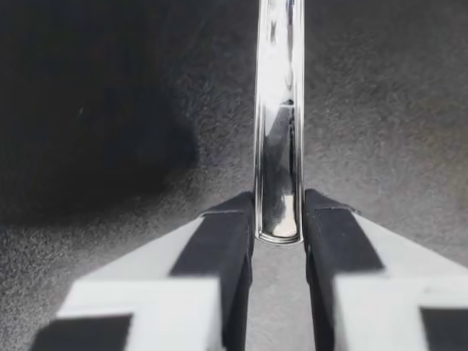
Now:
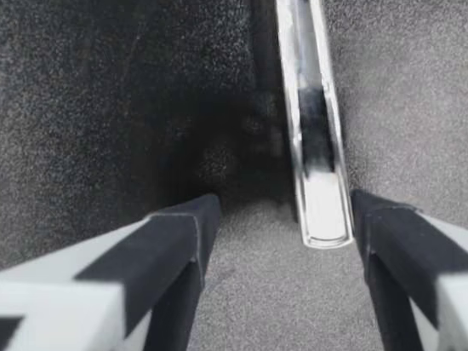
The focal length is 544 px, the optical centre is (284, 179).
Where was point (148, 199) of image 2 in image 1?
[189, 144]
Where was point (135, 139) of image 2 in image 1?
[189, 94]
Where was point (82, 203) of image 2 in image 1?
[139, 138]
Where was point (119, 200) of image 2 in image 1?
[167, 141]
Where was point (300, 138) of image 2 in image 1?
[304, 114]
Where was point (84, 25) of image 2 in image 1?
[171, 6]
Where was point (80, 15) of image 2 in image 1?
out of view
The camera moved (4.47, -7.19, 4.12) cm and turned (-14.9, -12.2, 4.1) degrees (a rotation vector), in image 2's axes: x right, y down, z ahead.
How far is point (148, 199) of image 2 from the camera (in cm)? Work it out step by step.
Same point in image 1: (189, 144)
Lens distortion: small
Without the rotation = (189, 144) rotated by (14.9, 12.2, -4.1) degrees = (297, 0)
Disparity in y = 0 - 199 = -199 px
Pixels from centre = 0 - 179 = -179 px
Depth = (focal length * move down - pixels from centre * move ahead) / disparity = (544 * (-7.19) - (-179) * 4.12) / (-199) = (-3911.36 - (-737.48)) / (-199) = -3173.88 / (-199) = 15.9 cm
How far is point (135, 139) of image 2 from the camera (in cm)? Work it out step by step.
Same point in image 1: (189, 94)
Lens distortion: small
Without the rotation = (189, 94) rotated by (14.9, 12.2, -4.1) degrees = (292, -55)
Disparity in y = -55 - 139 = -194 px
Pixels from centre = -55 - 179 = -234 px
Depth = (focal length * move down - pixels from centre * move ahead) / disparity = (544 * (-7.19) - (-234) * 4.12) / (-194) = (-3911.36 - (-964.08)) / (-194) = -2947.28 / (-194) = 15.2 cm
